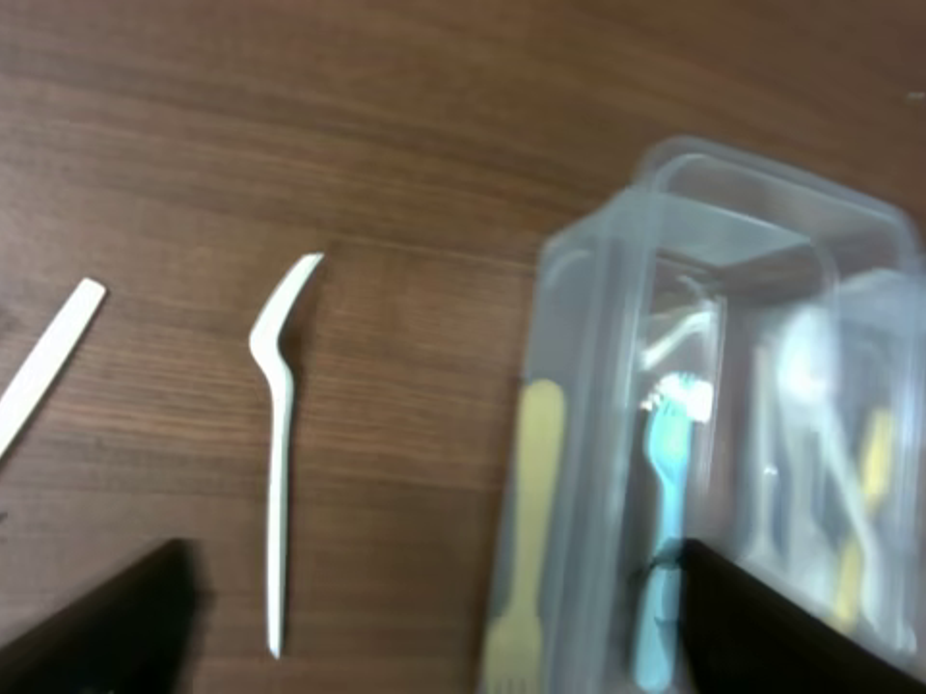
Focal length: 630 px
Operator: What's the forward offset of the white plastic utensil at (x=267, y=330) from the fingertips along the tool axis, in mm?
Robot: About 175 mm.
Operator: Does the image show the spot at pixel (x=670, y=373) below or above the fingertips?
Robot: Above.
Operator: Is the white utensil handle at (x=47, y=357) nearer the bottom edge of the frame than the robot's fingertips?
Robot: No.
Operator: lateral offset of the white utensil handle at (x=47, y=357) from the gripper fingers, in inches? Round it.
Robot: 6 in to the left.
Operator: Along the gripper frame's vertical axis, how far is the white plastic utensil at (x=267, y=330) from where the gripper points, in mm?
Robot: 39 mm down.
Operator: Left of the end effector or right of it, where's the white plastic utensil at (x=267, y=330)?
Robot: Left.
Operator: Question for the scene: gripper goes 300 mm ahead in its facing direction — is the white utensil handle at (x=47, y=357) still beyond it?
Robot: No.
